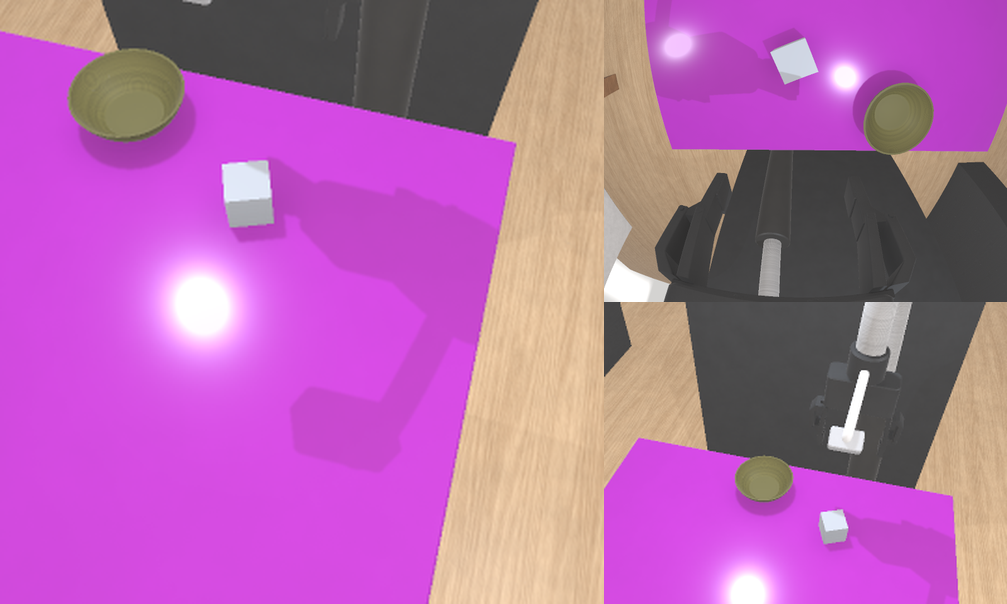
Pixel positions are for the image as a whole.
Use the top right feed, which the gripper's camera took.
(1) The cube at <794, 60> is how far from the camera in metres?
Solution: about 0.215 m
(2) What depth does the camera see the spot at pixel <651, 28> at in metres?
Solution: about 0.203 m
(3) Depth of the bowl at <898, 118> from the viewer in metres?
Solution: about 0.302 m
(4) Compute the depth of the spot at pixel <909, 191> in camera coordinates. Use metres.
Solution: about 0.745 m
